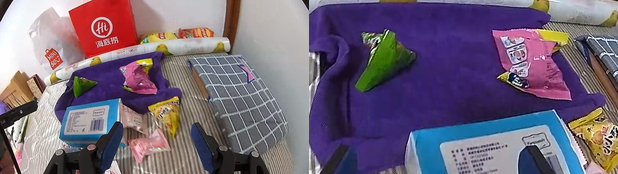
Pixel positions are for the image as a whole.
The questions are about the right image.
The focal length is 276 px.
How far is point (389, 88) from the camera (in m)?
0.309
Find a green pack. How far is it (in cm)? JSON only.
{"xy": [385, 60], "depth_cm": 28.1}
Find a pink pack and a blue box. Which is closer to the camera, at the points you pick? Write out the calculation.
Pink pack: at (533, 62), depth ≈ 32.1 cm
Blue box: at (488, 170), depth ≈ 20.9 cm
Compare the depths: 20.9 < 32.1
Closer: blue box
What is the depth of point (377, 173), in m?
0.246
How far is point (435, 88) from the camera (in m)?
0.325
